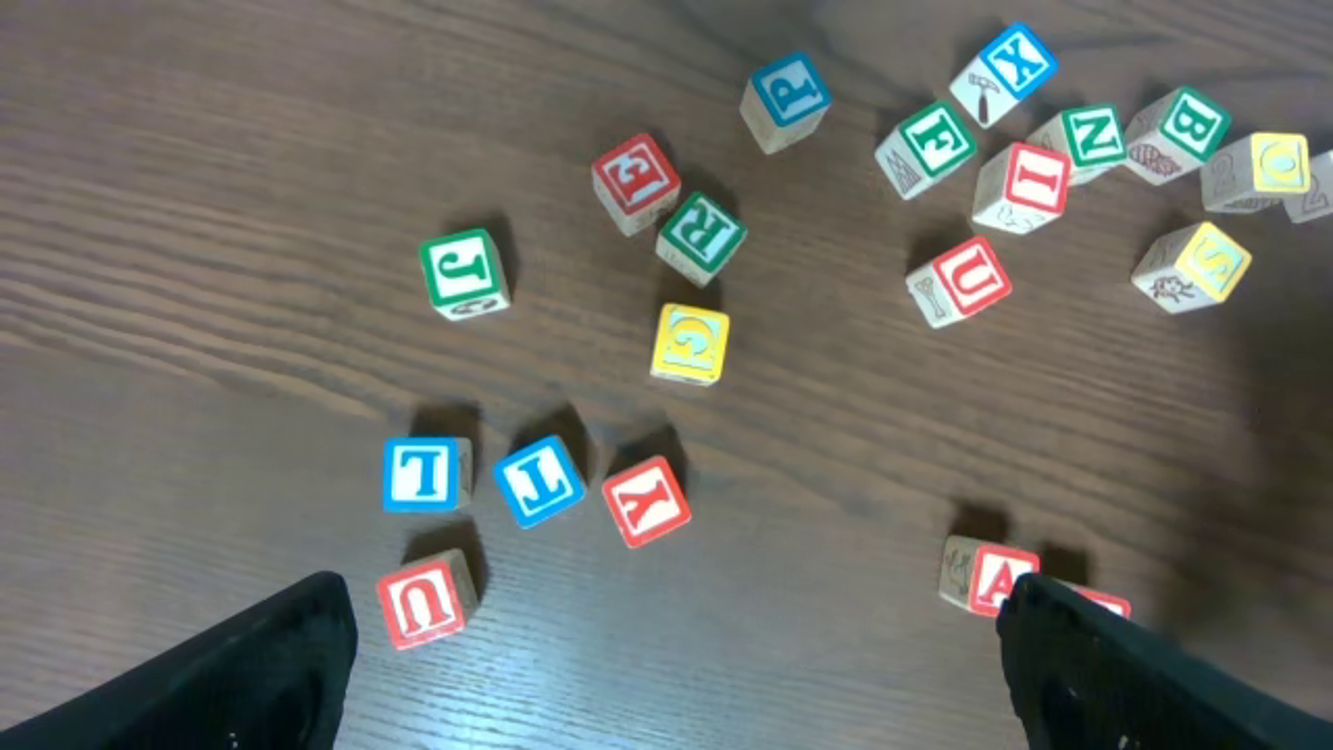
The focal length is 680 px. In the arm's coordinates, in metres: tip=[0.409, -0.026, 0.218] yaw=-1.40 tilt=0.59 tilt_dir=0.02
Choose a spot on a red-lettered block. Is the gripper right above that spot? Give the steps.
Red-lettered block: pixel (646, 498)
Where the gripper would land: (622, 511)
Gap right in the image ≈ 0.010 m
Gap up in the image ≈ 0.005 m
Image right, in the arm's axes = (cos(yaw), sin(yaw)) = (cos(-1.40), sin(-1.40)) = (0.170, -0.985)
Image up, in the arm's axes = (-sin(yaw), cos(yaw)) = (0.985, 0.170)
Move = gap right × image right + gap up × image up = 0.010 × (0.170, -0.985) + 0.005 × (0.985, 0.170) = (0.007, -0.009) m
Target = tip + move = (0.409, -0.026) + (0.007, -0.009) = (0.416, -0.035) m
Length of the move = √(0.007² + (-0.009)²) = 0.011 m
Lined up (within 0.02 m)? 0.011 < 0.02, so yes
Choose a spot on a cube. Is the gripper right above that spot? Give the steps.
Cube: pixel (1196, 261)
Where the gripper would land: (622, 511)
Gap right in the image ≈ 0.267 m
Gap up in the image ≈ 0.118 m
Image right, in the arm's axes = (cos(yaw), sin(yaw)) = (cos(-1.40), sin(-1.40)) = (0.170, -0.985)
Image up, in the arm's axes = (-sin(yaw), cos(yaw)) = (0.985, 0.170)
Move = gap right × image right + gap up × image up = 0.267 × (0.170, -0.985) + 0.118 × (0.985, 0.170) = (0.162, -0.243) m
Target = tip + move = (0.409, -0.026) + (0.162, -0.243) = (0.571, -0.269) m
Length of the move = √(0.162² + (-0.243)²) = 0.292 m
Lined up (within 0.02 m)? 0.292 ≥ 0.02, so no
